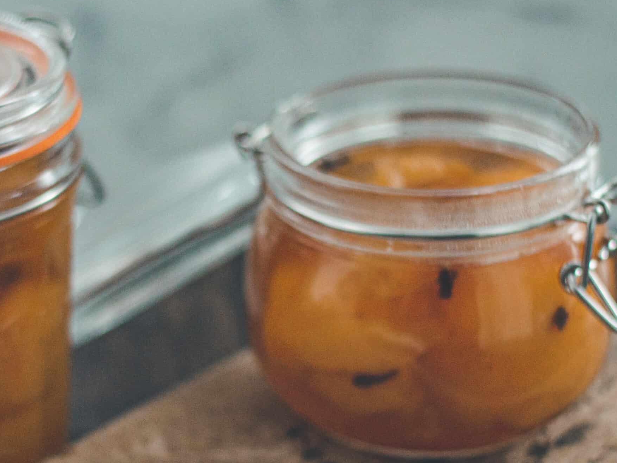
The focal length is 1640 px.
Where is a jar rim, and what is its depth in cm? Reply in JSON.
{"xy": [433, 123], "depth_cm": 48.6}
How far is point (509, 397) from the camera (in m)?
0.432
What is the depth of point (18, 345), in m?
0.443
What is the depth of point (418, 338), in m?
0.423
